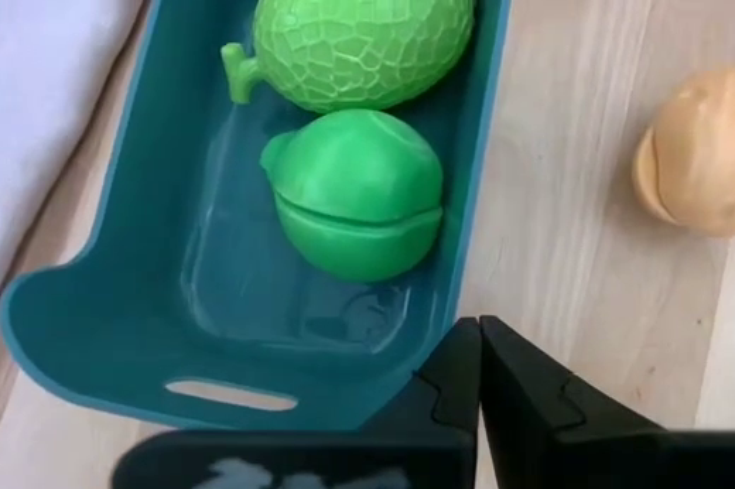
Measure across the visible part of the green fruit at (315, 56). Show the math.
Real size ≈ 7.6 cm
Edge pixels: (222, 56), (458, 56)
Size in pixels = 458 - 222 = 236 px
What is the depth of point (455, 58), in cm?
15.0
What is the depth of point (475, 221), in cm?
17.1
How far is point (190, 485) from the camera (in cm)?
3.6
